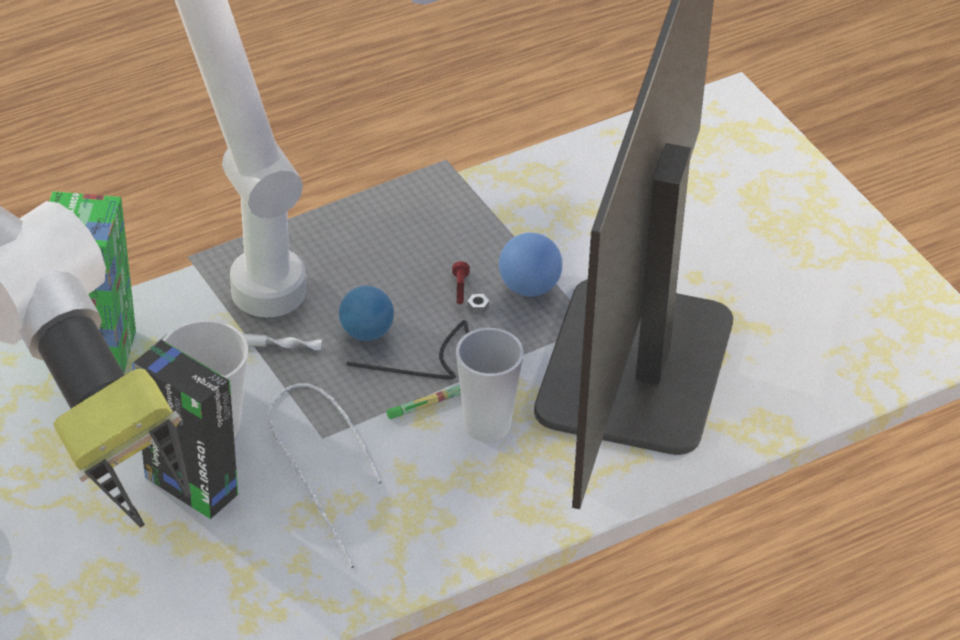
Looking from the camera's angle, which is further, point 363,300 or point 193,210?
point 193,210

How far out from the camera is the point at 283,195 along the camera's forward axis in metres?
2.480

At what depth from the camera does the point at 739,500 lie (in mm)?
3346

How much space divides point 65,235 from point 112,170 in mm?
1729

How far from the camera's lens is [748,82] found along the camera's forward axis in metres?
2.874

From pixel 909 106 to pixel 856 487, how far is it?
82.2 cm

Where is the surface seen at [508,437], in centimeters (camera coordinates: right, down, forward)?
(2.8, 11.7, 247.2)

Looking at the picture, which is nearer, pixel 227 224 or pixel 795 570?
pixel 795 570

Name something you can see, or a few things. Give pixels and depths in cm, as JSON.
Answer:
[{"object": "ball", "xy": [530, 264], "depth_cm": 256.8}]

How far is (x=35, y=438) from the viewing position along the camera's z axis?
2459mm

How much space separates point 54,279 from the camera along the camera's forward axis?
2068 mm

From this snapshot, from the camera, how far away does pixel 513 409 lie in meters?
2.463

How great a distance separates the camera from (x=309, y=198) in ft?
12.332

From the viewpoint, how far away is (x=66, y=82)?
12.933ft

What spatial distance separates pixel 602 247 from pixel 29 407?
0.705m

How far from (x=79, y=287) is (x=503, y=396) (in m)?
0.502

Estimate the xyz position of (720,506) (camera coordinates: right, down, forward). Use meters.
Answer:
(0.322, 0.250, 3.338)

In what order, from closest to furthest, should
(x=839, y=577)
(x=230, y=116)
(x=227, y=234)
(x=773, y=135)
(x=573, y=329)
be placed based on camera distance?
1. (x=230, y=116)
2. (x=573, y=329)
3. (x=773, y=135)
4. (x=839, y=577)
5. (x=227, y=234)
